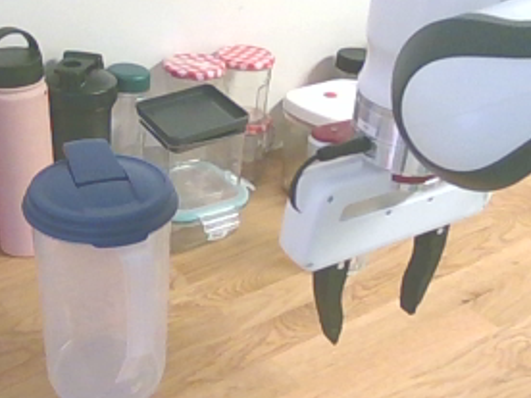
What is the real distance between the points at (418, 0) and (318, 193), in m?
0.15
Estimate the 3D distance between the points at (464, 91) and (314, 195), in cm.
16.7
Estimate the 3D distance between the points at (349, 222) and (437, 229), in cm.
10.5
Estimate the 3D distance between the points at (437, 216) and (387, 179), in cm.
8.0
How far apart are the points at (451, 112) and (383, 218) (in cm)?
19.0
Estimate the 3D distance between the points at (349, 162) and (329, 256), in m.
0.07
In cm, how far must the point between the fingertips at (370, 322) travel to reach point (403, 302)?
4.0
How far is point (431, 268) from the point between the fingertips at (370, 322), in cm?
7.2
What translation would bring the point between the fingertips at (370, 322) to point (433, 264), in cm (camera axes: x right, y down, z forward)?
5.4, -5.2, -0.8
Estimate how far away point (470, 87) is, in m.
0.39
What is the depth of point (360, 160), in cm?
55.3
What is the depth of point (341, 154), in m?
0.54
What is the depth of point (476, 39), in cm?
39.1
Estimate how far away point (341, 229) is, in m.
0.55
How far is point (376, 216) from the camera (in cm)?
56.9
